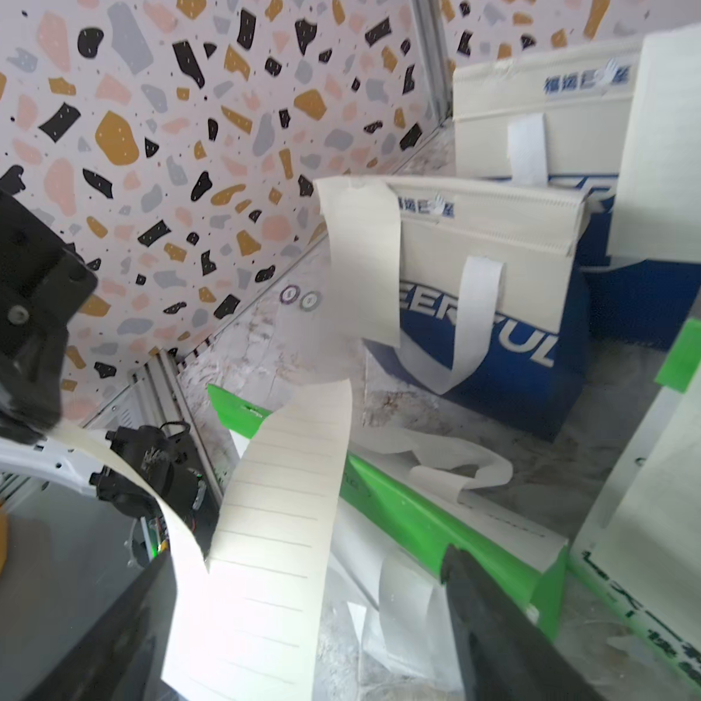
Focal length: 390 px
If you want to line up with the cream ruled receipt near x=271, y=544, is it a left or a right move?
Left.

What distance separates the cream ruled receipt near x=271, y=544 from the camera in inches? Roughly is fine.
6 in.

